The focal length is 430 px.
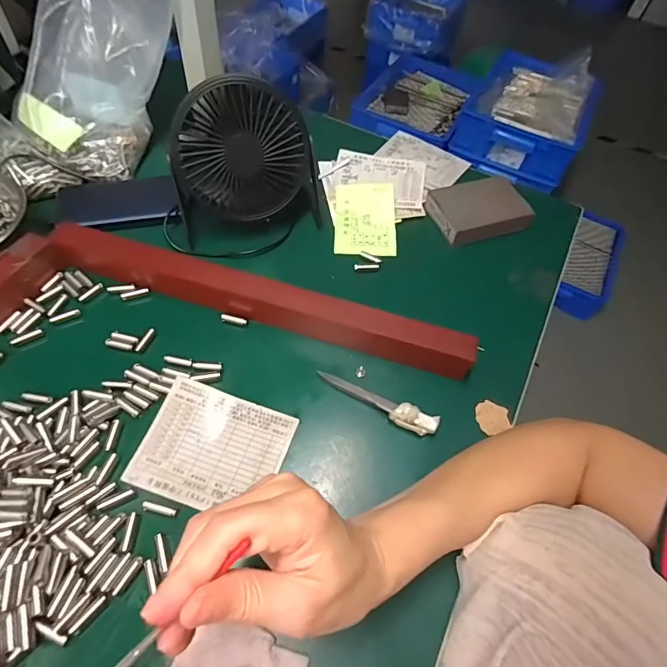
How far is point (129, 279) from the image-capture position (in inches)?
16.65

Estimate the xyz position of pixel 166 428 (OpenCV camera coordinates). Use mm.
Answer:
(-134, 76, 342)

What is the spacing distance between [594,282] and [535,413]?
74.0cm

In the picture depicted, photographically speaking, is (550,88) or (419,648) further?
(550,88)

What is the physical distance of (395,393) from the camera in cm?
37.1

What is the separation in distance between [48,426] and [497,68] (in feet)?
4.975

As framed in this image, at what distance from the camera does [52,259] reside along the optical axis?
1.355ft

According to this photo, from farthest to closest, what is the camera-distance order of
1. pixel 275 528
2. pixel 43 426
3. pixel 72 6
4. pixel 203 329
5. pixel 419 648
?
pixel 72 6 > pixel 203 329 > pixel 43 426 > pixel 419 648 > pixel 275 528

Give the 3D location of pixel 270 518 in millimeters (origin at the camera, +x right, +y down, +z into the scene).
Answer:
(-26, 76, 176)

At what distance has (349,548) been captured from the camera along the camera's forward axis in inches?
7.79

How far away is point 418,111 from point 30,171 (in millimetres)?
1194

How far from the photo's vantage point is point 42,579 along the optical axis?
0.268 m

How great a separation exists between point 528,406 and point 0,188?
6.457ft

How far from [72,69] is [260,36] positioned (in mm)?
1228

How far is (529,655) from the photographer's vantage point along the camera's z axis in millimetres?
210

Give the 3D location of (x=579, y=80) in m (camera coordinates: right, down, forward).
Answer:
(0.693, -0.711, 1.204)

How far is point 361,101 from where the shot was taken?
1.356 metres

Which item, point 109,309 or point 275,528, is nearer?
point 275,528

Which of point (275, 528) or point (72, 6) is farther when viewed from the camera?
point (72, 6)

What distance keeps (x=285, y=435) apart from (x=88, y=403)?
162mm

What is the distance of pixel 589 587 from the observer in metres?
0.202

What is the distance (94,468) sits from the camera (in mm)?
319

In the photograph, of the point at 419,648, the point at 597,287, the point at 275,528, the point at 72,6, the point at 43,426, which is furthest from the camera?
the point at 597,287
